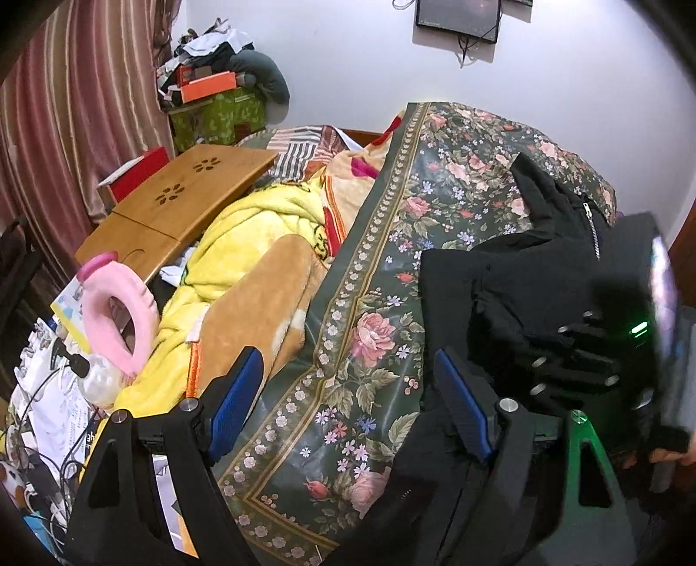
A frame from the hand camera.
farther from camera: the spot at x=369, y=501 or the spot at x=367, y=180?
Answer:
The spot at x=367, y=180.
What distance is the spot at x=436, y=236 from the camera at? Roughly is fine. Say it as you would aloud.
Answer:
Thirty-nine centimetres.
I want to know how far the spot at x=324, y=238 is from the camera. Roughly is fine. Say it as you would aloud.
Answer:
Thirty-eight centimetres.
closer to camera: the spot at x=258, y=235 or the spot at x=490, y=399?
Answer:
The spot at x=490, y=399.
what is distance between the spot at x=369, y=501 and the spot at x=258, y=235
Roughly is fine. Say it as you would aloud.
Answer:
Thirty centimetres.
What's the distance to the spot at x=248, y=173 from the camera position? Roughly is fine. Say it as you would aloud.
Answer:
Fifty-five centimetres.
